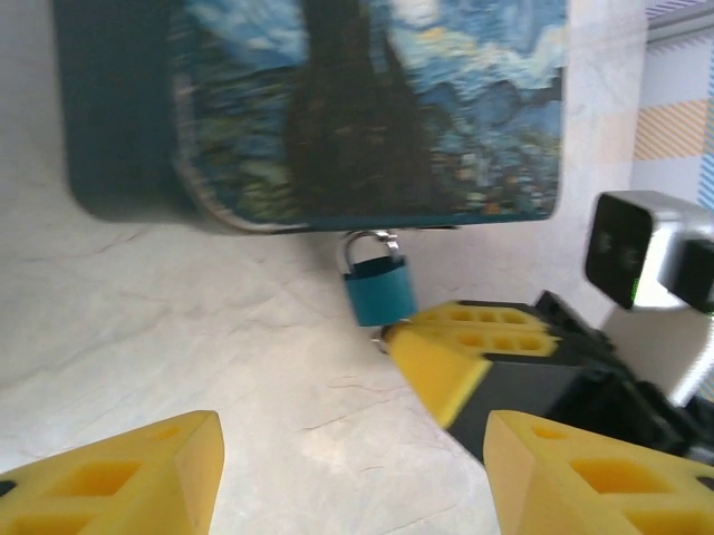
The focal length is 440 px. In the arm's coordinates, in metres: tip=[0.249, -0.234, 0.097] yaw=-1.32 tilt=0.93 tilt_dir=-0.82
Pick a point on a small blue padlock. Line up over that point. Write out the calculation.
Small blue padlock: pixel (377, 283)
Spot straight below the gripper: (170, 368)
Offset right in the picture ≈ 0.058 m
Offset up in the picture ≈ 0.026 m
Picture right, in the arm's axes = (cos(yaw), sin(yaw)) = (cos(-1.32), sin(-1.32)) = (0.248, -0.969)
Picture up, in the arm's axes = (-sin(yaw), cos(yaw)) = (0.969, 0.248)
Move = offset right × picture right + offset up × picture up = 0.058 × (0.248, -0.969) + 0.026 × (0.969, 0.248) = (0.040, -0.050) m
Target = tip + move = (0.249, -0.234) + (0.040, -0.050) = (0.289, -0.284) m
Distance to move = √(0.040² + (-0.050)²) = 0.064 m
Lined up before the move (within 0.02 m)? 0.064 ≥ 0.02, so no
